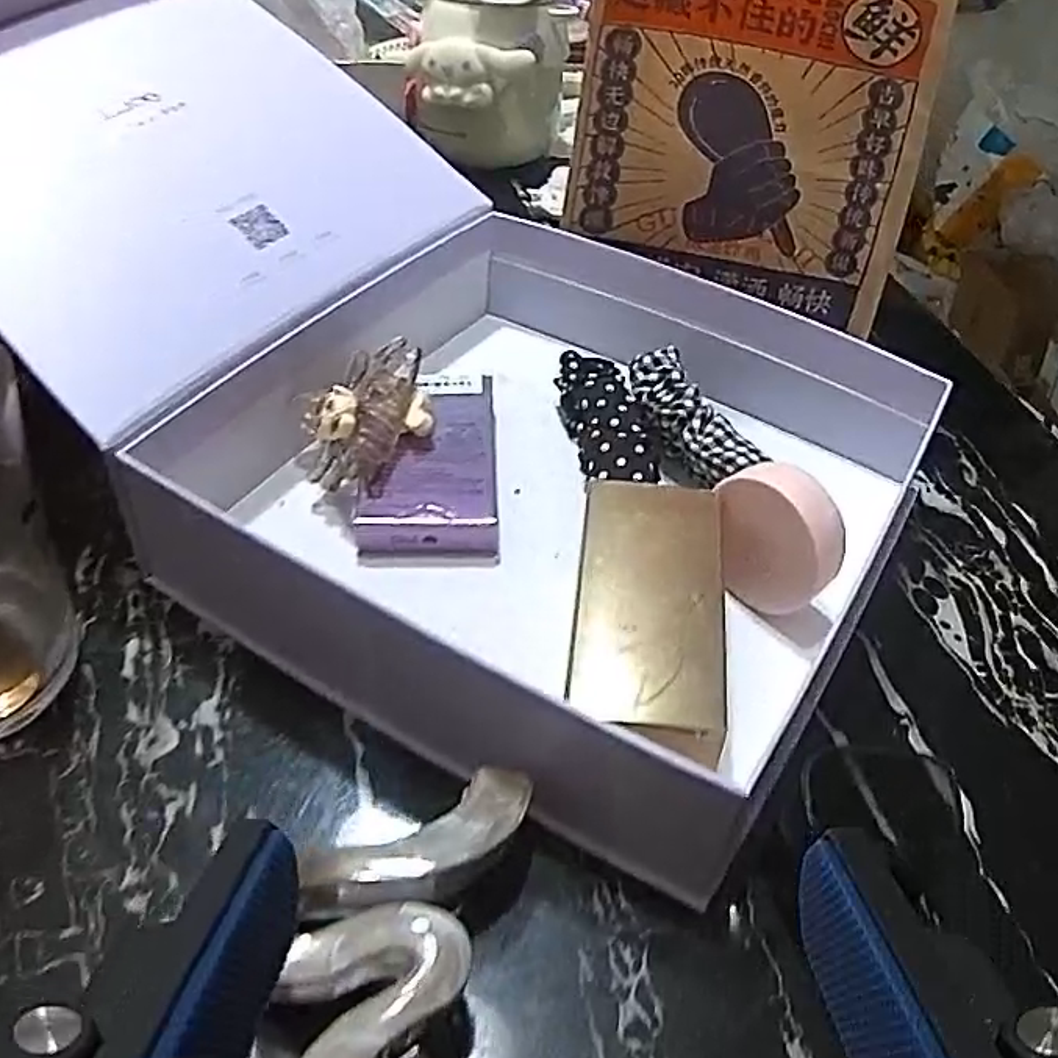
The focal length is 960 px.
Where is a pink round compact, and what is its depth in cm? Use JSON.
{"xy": [783, 536], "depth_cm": 30.3}
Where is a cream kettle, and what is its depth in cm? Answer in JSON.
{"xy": [491, 25], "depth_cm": 50.3}
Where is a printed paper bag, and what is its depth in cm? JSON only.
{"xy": [757, 72], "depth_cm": 35.5}
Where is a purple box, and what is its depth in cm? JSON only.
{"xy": [432, 486], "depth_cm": 34.4}
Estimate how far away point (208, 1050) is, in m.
0.082
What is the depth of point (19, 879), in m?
0.245
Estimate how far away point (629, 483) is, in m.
0.315
